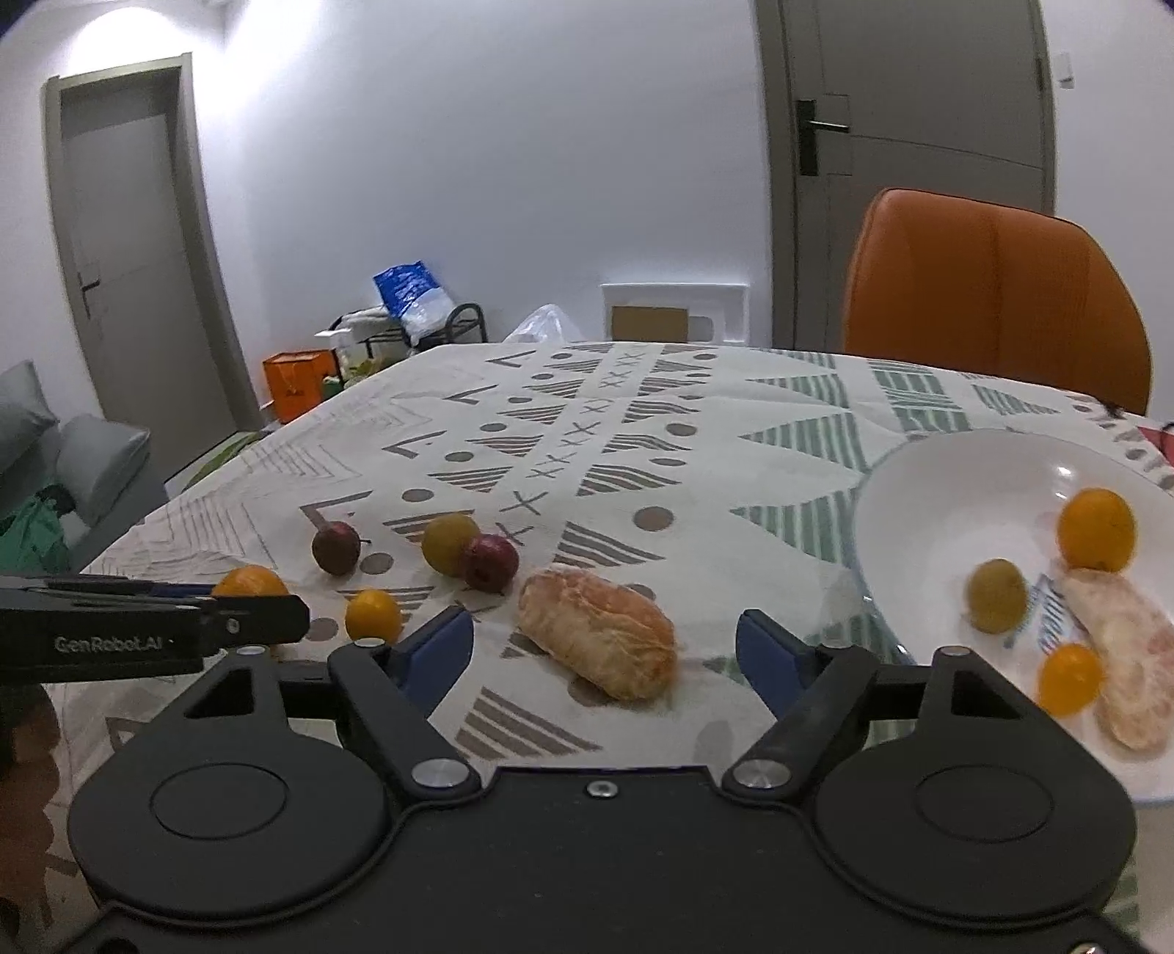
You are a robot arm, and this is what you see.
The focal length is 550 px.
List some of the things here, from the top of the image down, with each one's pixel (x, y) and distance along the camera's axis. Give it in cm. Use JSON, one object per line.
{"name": "brown leather chair", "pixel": [953, 282], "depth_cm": 55.5}
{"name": "blue white plastic bag", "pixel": [412, 295], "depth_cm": 177.3}
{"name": "orange box", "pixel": [293, 379], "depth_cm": 218.5}
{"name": "white plate", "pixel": [937, 508], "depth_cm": 21.1}
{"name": "green round fruit", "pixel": [445, 539], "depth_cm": 23.2}
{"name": "small orange fruit", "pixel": [253, 580], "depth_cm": 18.3}
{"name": "green round fruit", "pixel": [996, 594], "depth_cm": 16.3}
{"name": "small orange fruit", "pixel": [370, 613], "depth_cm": 19.7}
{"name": "bread roll", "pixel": [613, 636], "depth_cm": 17.8}

